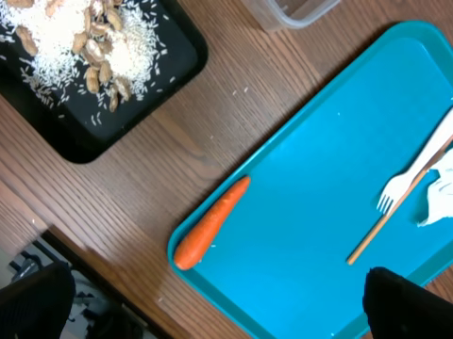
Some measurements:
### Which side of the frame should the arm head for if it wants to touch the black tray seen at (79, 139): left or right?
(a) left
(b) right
(a)

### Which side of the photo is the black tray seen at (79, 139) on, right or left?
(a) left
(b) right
(a)

